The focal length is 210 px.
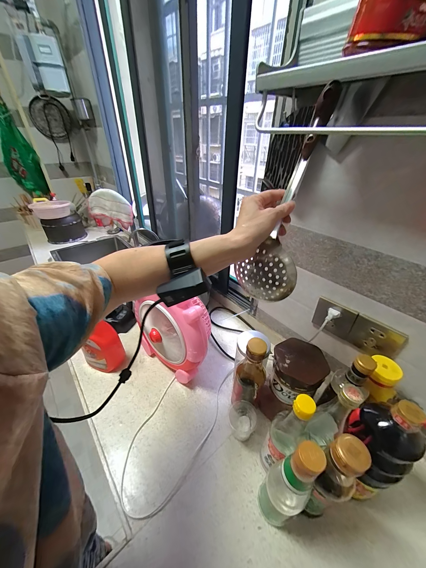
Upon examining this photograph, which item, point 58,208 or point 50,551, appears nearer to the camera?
point 50,551

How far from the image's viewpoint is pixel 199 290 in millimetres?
270

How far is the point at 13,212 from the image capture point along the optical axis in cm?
153.3

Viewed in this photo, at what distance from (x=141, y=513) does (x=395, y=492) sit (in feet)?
1.640

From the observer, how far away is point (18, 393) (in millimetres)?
154

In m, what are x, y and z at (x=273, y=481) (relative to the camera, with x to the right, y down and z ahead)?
(0.111, 0.362, 0.388)

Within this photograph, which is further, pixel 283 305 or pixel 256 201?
pixel 283 305

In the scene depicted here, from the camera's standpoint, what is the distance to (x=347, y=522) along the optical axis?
39.5cm

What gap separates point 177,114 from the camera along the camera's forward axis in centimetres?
122.0

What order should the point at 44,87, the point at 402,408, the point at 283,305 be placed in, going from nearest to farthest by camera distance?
1. the point at 402,408
2. the point at 283,305
3. the point at 44,87

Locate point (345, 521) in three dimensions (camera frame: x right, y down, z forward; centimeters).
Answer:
(24.8, 44.3, 39.5)

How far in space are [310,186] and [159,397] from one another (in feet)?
2.078

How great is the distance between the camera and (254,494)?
418 millimetres

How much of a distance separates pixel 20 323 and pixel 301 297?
1.849ft

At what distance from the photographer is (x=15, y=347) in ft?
0.529

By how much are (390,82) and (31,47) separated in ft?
4.536

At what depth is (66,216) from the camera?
50.49 inches

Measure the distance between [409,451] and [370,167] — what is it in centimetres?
45.5

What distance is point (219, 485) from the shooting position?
42.9cm

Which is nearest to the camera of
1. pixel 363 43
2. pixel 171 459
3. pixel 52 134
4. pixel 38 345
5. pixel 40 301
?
pixel 38 345

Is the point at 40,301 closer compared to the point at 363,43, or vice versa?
the point at 40,301

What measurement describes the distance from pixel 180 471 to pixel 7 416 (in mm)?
422

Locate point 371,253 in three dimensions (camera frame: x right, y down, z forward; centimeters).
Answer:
(30.8, -5.9, 41.2)
